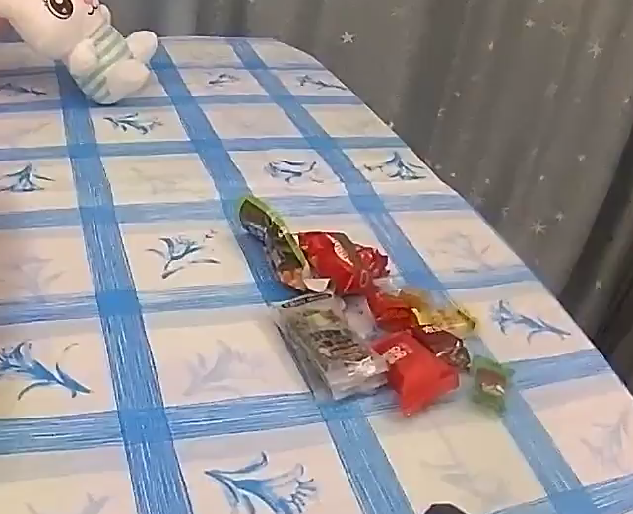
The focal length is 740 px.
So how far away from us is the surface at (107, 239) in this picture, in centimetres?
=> 53.9
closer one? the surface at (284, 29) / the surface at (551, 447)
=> surface at (551, 447)
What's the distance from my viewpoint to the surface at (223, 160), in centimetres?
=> 67.2
